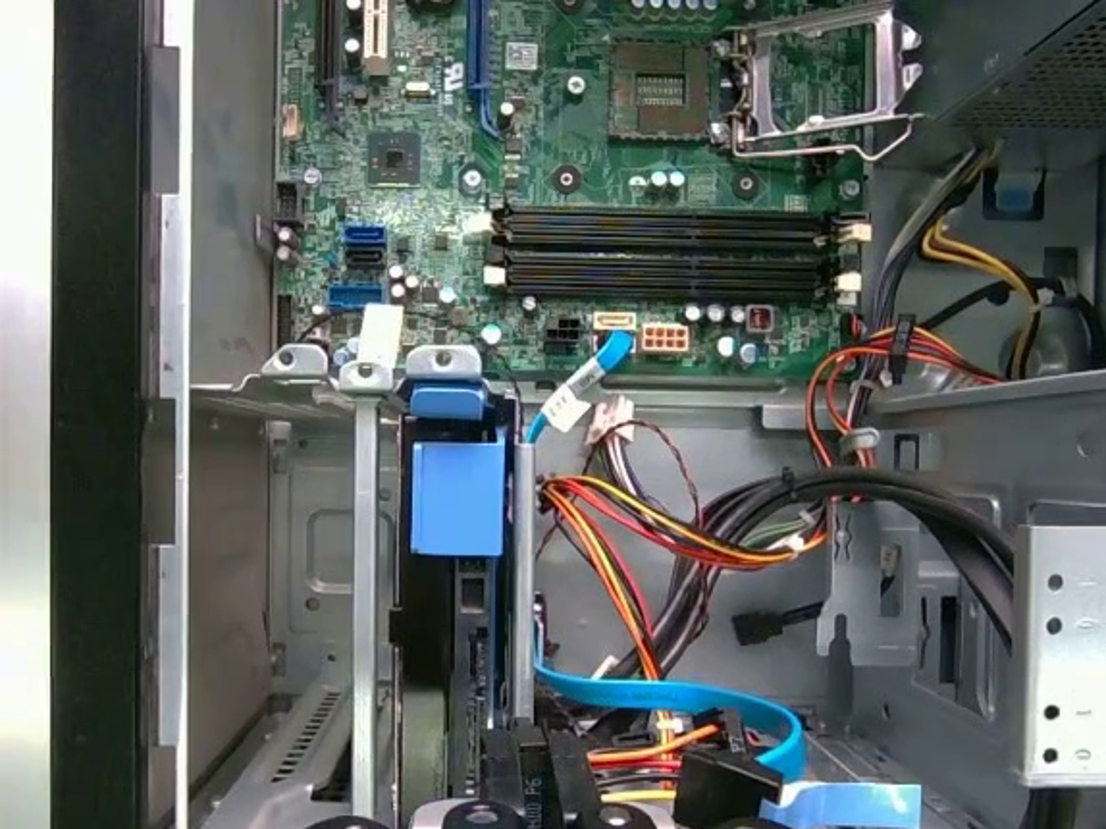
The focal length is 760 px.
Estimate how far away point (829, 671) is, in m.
0.333
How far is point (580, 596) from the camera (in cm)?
33.0
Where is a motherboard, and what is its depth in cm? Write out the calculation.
Position in the image: (513, 170)
Edge pixels: (276, 187), (864, 187)
Apparent size = 864 - 276 = 588 px
Physical size ≈ 24.2 cm
Depth = focal length * physical size / apparent size = 760 * 24.2 / 588 = 31.3 cm
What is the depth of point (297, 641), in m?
0.330
